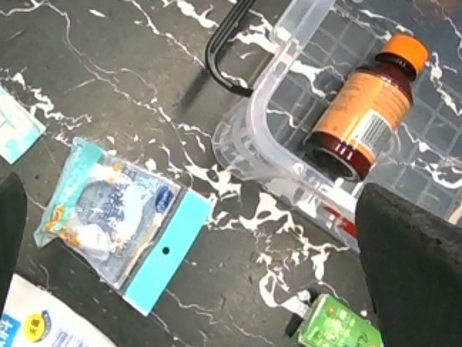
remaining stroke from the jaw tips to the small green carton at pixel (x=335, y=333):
0.044 m
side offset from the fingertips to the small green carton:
Right 0.090 m
